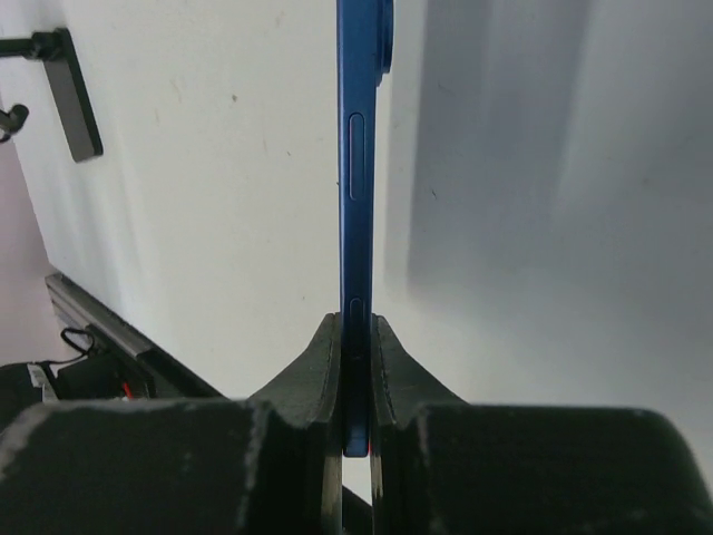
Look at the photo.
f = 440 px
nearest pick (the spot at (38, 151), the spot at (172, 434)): The spot at (172, 434)
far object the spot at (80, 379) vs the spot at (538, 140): The spot at (80, 379)
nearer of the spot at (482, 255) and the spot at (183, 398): The spot at (482, 255)
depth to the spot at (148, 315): 47 centimetres
